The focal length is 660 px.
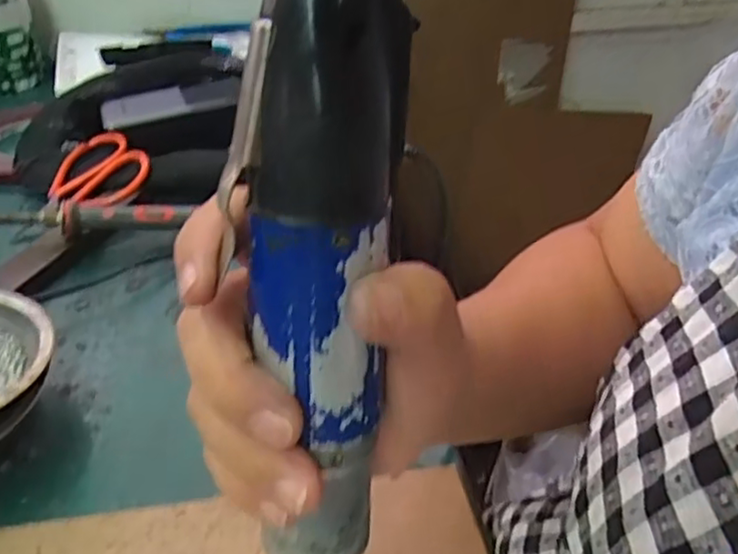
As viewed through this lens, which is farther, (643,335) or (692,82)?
(692,82)

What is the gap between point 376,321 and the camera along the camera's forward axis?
171mm

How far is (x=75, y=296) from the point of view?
17.50 inches

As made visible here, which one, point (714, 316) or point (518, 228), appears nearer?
point (714, 316)

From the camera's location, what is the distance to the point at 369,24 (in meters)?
0.154

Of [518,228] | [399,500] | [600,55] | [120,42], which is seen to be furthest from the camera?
[518,228]

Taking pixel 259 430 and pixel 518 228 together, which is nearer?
pixel 259 430

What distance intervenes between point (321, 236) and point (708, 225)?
14.6cm

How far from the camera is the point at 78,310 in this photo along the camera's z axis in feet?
1.446

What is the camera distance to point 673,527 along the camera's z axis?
0.191 metres

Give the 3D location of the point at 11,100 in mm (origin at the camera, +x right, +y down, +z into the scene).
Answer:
(-378, -186, 655)

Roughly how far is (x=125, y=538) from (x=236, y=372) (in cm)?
18.9

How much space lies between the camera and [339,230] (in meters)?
0.167

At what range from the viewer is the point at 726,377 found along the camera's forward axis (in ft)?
0.657

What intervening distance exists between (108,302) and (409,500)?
24.8 cm

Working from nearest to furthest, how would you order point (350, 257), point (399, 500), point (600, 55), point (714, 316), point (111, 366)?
point (350, 257) → point (714, 316) → point (399, 500) → point (111, 366) → point (600, 55)

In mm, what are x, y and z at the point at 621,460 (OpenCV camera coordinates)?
(78, 56, 216)

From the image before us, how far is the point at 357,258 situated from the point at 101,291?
334 millimetres

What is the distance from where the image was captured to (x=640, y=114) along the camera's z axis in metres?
0.884

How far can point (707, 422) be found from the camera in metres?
0.195

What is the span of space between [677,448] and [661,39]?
0.777 m

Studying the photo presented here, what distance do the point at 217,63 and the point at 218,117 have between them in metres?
0.091

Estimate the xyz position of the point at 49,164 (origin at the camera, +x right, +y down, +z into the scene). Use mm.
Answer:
(-280, -99, 550)
